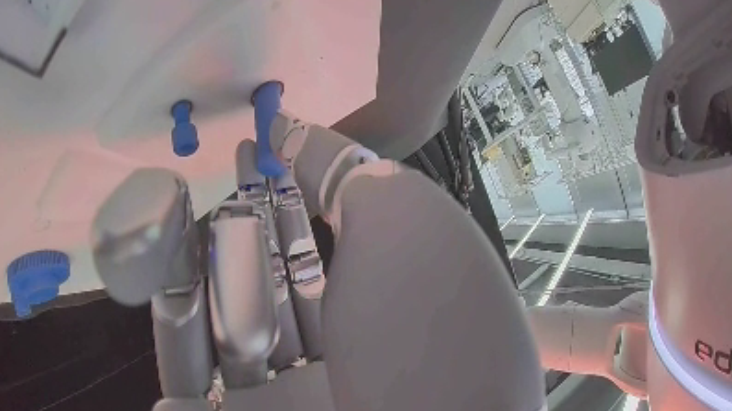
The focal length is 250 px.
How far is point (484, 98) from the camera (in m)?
3.00
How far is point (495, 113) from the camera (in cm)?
300.1
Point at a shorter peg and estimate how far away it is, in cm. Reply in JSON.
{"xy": [183, 126], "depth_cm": 9.9}
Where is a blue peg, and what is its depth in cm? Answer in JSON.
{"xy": [262, 109], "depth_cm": 12.6}
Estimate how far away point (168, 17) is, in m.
0.07
